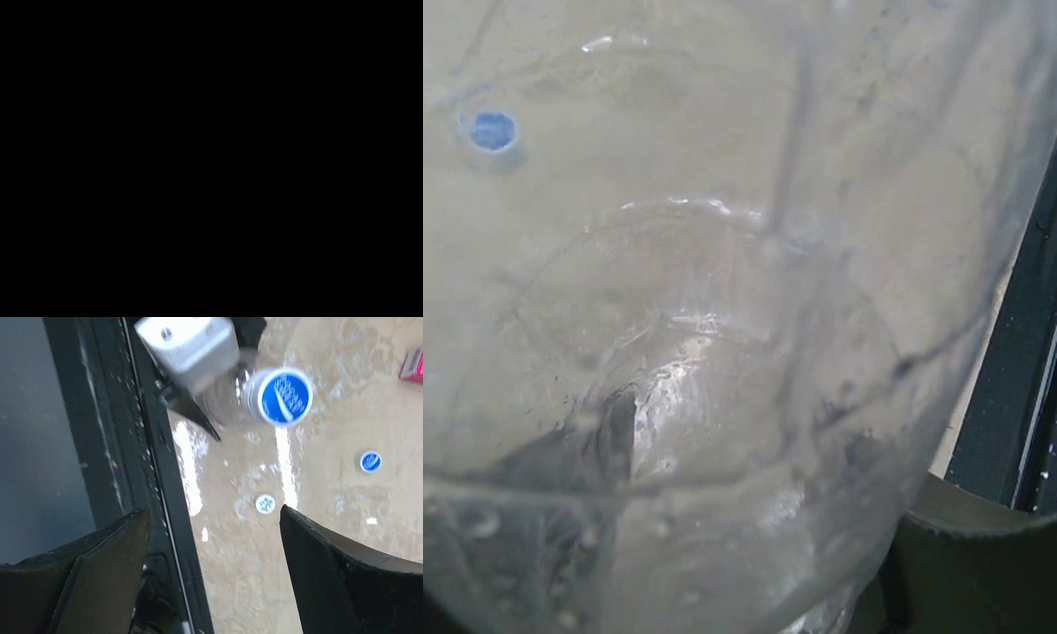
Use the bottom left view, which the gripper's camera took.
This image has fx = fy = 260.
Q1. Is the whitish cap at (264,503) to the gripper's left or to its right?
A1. Relative to the end effector, the whitish cap at (264,503) falls on the right.

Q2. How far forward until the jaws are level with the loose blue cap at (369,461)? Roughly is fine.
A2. The fingertips would draw even with the loose blue cap at (369,461) after a forward move of 17 cm.

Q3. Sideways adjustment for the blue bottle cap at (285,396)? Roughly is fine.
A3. The lateral offset of the blue bottle cap at (285,396) from the gripper fingertips is 4 cm right.

